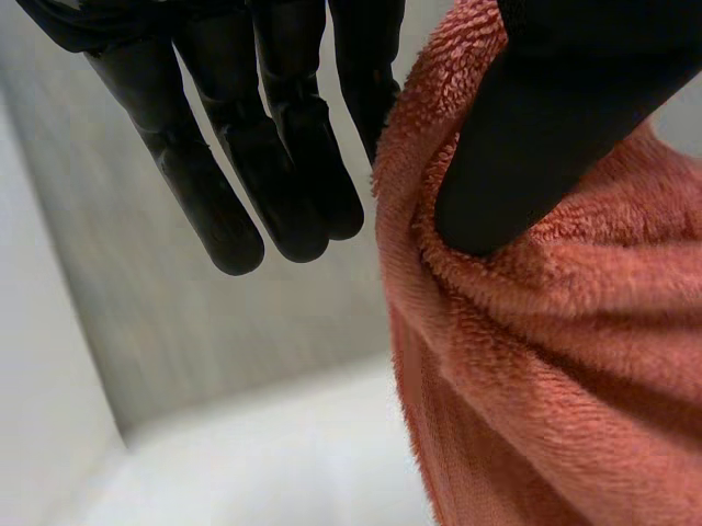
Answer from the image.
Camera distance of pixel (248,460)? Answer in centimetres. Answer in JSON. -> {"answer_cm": 48.3}
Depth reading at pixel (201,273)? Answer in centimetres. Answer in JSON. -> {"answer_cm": 57.8}
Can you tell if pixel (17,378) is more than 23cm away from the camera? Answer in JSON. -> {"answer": true}
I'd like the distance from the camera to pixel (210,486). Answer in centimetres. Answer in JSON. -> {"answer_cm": 45.1}
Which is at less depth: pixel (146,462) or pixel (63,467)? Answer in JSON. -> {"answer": "pixel (63,467)"}
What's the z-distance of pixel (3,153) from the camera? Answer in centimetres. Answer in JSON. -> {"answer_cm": 48.0}
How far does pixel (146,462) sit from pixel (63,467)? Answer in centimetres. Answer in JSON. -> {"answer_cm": 11.3}
